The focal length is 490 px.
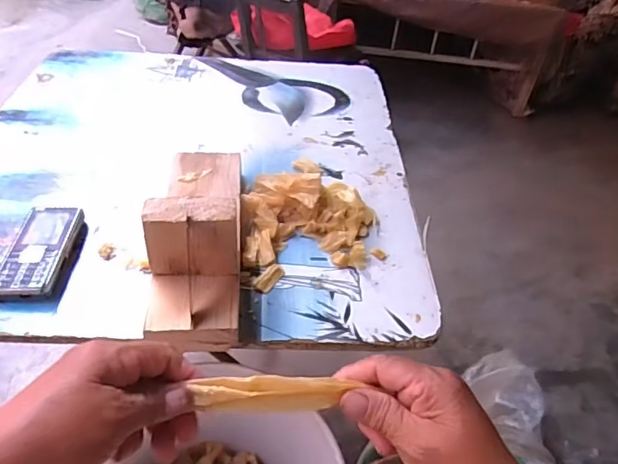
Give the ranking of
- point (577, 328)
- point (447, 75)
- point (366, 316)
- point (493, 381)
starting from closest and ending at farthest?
point (366, 316)
point (493, 381)
point (577, 328)
point (447, 75)

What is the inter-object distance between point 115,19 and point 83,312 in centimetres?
215.6

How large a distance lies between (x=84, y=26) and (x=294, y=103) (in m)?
1.868

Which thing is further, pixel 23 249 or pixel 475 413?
pixel 23 249

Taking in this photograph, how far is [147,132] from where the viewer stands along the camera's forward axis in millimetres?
710

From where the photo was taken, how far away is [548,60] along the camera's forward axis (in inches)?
65.98

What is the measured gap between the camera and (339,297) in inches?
20.02

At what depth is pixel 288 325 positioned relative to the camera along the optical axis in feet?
1.572

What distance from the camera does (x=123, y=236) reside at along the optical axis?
552 mm

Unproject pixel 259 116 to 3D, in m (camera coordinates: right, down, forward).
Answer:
(-0.077, -0.179, 0.757)

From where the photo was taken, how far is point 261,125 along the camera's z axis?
74.0 cm

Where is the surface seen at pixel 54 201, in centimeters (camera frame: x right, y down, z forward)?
(-31.3, -3.8, 59.8)

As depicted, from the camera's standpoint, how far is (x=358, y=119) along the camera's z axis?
762mm

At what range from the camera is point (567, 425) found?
98.2 centimetres

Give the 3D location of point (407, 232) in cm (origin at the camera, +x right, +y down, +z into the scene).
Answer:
(11.8, 0.0, 58.6)

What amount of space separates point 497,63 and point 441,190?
0.533 metres

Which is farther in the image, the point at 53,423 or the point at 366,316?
the point at 366,316

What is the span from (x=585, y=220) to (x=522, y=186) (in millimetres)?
209

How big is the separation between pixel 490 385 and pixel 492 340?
0.196 m

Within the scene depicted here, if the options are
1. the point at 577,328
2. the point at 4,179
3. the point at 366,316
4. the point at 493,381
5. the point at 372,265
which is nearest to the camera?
the point at 366,316

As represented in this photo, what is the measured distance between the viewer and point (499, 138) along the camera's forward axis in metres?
1.686

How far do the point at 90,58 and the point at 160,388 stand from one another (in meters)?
0.745
